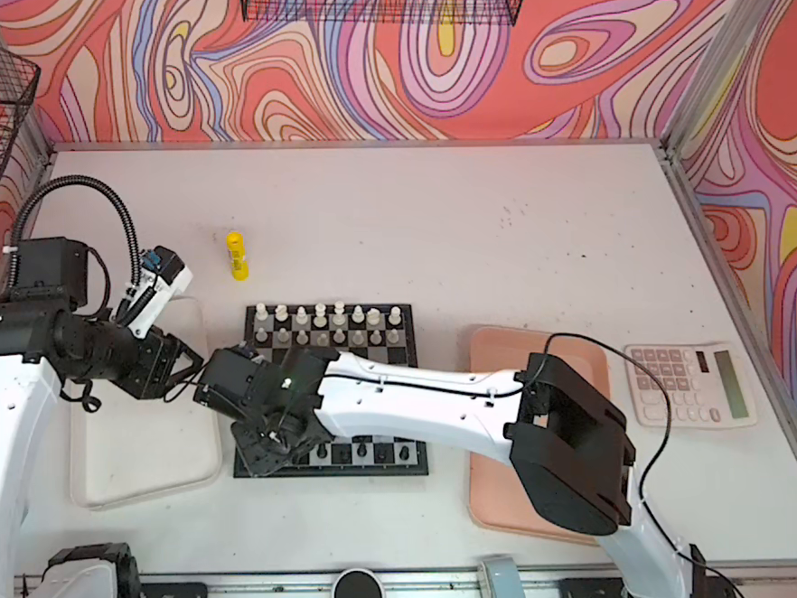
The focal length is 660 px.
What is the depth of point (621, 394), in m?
0.934
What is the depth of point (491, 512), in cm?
83.3
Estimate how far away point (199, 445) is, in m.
0.882
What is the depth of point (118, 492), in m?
0.838
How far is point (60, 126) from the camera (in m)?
1.237
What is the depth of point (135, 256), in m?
0.678
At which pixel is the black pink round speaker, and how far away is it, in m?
(357, 597), 0.718 m
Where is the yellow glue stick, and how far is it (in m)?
(235, 240), 0.985 m
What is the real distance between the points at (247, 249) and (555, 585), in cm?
64.2
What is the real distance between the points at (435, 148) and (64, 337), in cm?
87.1
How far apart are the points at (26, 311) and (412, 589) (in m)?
0.564
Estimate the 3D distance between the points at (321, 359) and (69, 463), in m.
0.421
